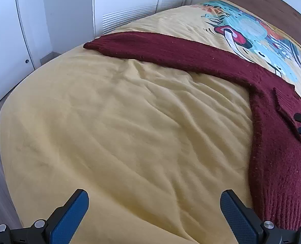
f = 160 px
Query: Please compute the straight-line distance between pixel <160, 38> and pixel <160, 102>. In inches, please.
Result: 9.1 inches
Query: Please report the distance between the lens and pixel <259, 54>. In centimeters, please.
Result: 48.6 centimeters
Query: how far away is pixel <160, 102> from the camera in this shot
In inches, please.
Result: 10.0 inches
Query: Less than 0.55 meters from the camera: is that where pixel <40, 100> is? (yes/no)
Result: yes
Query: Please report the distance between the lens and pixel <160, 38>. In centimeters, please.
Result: 38.0 centimeters
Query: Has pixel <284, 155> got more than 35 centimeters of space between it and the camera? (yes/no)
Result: no
